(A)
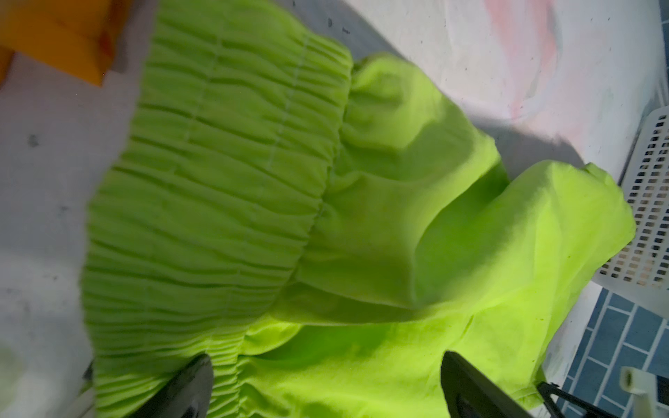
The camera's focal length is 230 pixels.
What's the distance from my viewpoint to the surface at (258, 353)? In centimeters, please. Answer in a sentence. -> The surface at (258, 353) sits 11.4 centimeters from the camera.
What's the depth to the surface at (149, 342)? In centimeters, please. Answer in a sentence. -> From the viewpoint of this photo, the surface at (149, 342) is 8.5 centimeters away.
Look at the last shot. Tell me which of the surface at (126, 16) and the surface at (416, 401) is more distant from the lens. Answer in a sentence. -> Of the pair the surface at (126, 16) and the surface at (416, 401), the one farther out is the surface at (416, 401).
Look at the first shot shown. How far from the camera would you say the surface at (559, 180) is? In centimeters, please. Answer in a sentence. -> Looking through the camera, the surface at (559, 180) is about 21.5 centimeters away.
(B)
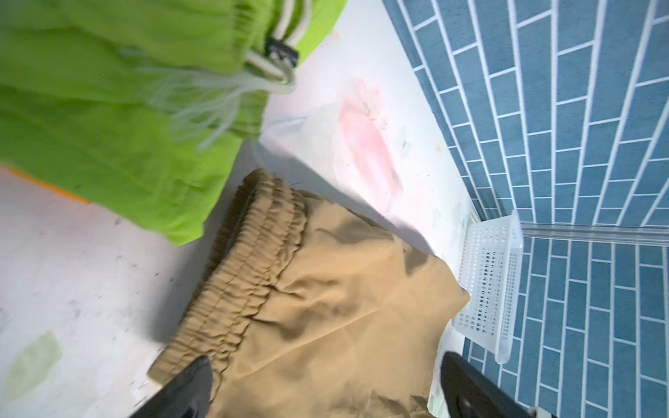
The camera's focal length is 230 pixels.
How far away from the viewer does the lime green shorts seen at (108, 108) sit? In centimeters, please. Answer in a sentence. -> In camera coordinates, the lime green shorts seen at (108, 108) have a depth of 10.3 centimeters.
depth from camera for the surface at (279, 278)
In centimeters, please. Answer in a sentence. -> The camera's distance to the surface at (279, 278) comes out to 16.8 centimeters.
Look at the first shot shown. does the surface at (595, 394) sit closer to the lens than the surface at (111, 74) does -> No.
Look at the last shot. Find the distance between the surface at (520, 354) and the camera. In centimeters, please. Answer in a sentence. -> Seen from the camera, the surface at (520, 354) lies at a depth of 67.7 centimeters.
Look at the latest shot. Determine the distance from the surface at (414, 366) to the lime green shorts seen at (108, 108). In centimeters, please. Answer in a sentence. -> From the surface at (414, 366) to the lime green shorts seen at (108, 108) it is 52.5 centimeters.
